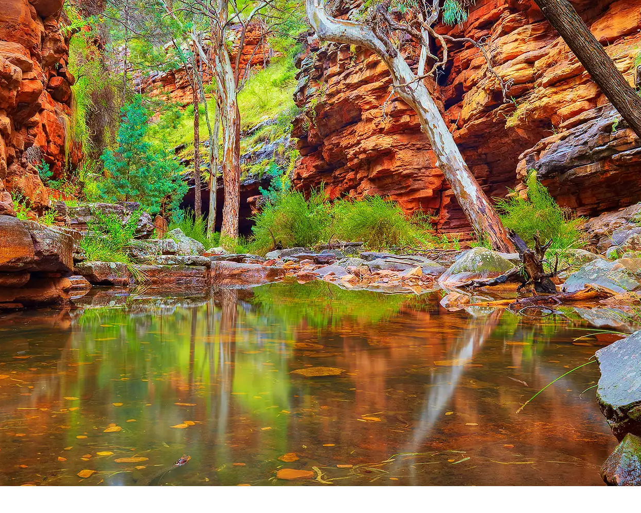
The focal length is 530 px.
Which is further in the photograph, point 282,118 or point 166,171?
point 282,118

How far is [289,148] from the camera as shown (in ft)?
65.1

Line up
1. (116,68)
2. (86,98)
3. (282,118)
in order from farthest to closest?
(282,118) > (116,68) > (86,98)

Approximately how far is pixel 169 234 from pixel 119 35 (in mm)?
11048

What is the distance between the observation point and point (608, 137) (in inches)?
356

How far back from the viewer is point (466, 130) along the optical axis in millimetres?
13235

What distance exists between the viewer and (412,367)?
2.80 m

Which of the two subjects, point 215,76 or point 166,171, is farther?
point 215,76

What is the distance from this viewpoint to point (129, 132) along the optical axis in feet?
39.9

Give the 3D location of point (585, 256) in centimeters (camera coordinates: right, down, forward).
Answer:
(361, -2, 728)

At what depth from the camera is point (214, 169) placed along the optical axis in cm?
1812

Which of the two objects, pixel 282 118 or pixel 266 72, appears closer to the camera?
pixel 282 118

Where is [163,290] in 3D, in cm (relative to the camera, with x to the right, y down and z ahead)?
(-223, 46, 775)

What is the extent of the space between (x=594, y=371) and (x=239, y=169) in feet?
44.5

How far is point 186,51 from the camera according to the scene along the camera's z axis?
24.8 meters

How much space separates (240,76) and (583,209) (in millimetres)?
11807

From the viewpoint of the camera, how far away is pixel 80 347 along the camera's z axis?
3346mm

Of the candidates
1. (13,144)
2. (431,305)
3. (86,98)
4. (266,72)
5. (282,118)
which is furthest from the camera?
(266,72)

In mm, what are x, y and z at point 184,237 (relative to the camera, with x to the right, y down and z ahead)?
(-2835, -428, 11227)

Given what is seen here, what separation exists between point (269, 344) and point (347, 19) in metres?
10.6

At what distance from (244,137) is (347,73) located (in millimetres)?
7571

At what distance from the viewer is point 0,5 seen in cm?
648

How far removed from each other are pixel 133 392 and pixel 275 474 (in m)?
1.05
